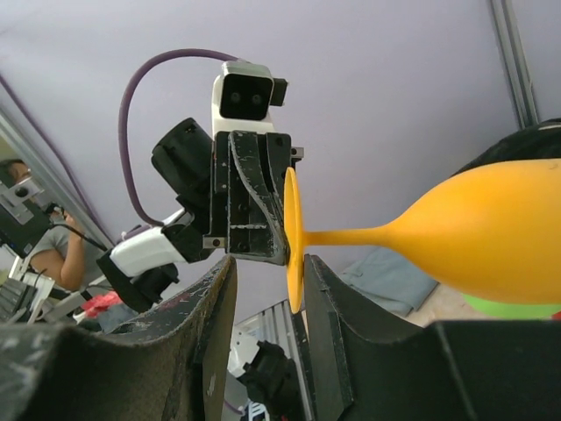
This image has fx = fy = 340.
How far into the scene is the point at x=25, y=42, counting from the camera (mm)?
around 669 mm

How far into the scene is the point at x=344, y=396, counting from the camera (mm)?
around 65 mm

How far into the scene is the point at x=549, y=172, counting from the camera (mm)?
around 169 mm

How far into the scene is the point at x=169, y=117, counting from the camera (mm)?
around 739 mm

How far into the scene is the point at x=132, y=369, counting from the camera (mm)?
around 46 mm

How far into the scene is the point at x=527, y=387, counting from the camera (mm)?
around 31 mm

